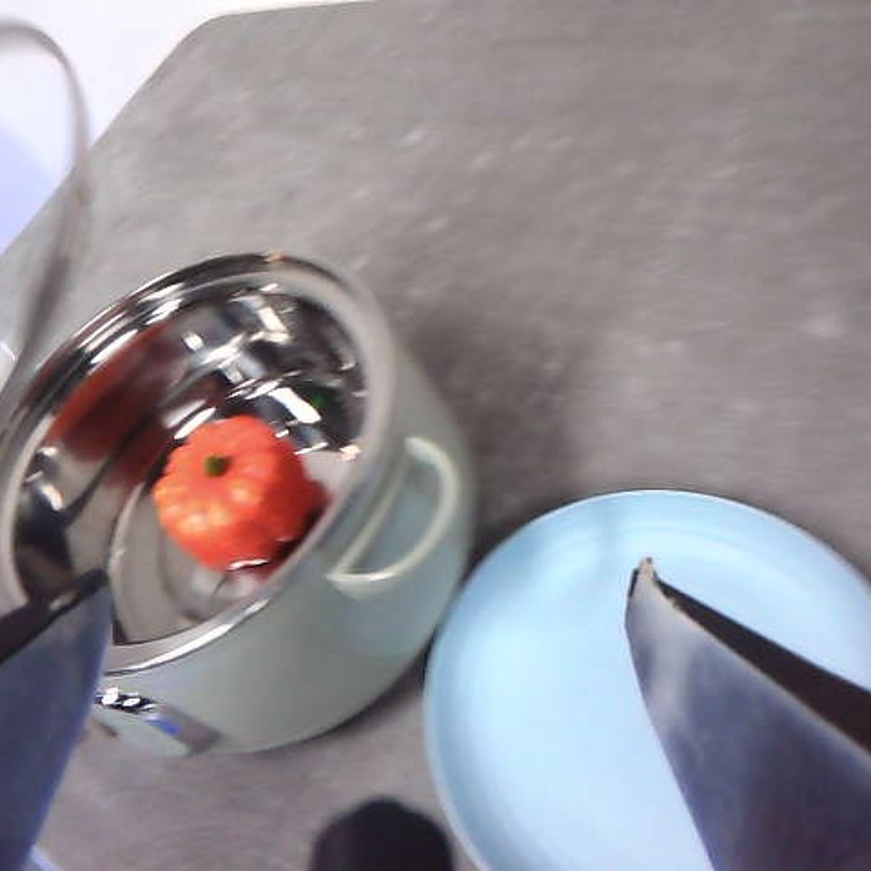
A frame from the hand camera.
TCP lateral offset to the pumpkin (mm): 65 to the left
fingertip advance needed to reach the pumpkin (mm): 240
